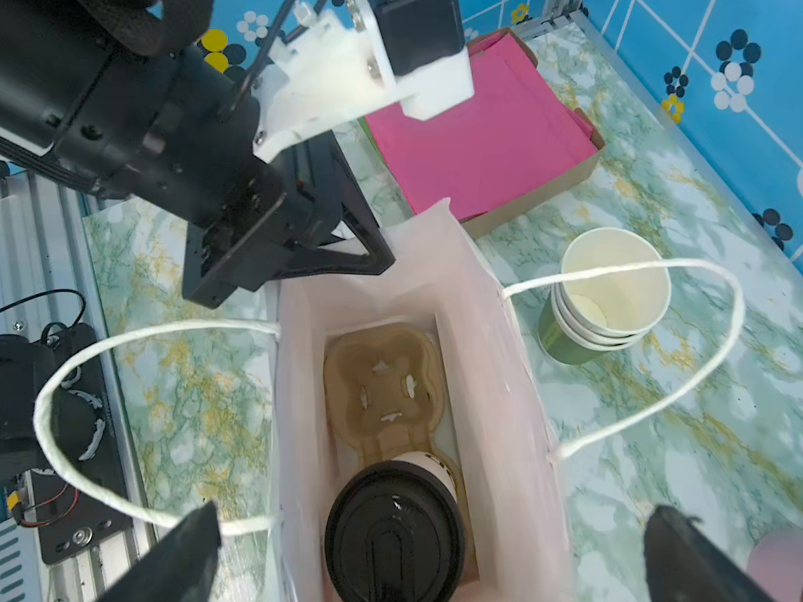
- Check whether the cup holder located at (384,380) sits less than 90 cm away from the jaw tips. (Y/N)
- Y
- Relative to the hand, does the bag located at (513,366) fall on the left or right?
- right
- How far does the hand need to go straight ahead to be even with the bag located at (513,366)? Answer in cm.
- 12.3 cm
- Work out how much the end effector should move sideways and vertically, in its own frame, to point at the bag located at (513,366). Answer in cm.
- right by 4.6 cm, then down by 5.5 cm
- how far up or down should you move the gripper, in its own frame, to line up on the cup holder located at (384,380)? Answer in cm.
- down by 21.9 cm
